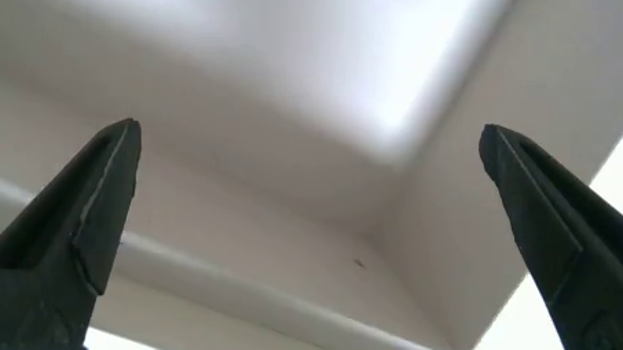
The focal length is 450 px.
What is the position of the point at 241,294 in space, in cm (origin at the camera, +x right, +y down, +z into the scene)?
(-3.2, 5.3, 20.1)

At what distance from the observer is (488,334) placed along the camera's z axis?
0.229 metres

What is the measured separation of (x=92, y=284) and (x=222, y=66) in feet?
0.729

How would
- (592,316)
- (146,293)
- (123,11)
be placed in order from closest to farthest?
(592,316) → (146,293) → (123,11)

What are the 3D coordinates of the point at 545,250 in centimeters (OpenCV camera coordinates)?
(4.8, 1.6, 9.8)

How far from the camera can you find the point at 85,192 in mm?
87

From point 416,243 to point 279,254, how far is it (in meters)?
0.104

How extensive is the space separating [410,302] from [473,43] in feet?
0.604

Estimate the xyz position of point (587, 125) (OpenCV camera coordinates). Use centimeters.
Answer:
(13.0, -2.4, 21.9)

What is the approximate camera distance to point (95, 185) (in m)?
0.090

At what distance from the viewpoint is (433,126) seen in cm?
33.2

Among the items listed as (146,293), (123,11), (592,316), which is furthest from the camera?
(123,11)

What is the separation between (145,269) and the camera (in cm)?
18.7

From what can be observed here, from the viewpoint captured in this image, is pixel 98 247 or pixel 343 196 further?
pixel 343 196

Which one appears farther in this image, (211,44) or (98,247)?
(211,44)

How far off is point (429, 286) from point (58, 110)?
248mm

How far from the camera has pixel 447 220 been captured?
284 millimetres

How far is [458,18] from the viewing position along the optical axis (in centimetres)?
31.3

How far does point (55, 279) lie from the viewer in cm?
7.4

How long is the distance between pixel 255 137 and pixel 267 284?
0.129 metres

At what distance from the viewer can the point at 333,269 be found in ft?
0.861

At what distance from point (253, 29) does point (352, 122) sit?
0.311ft
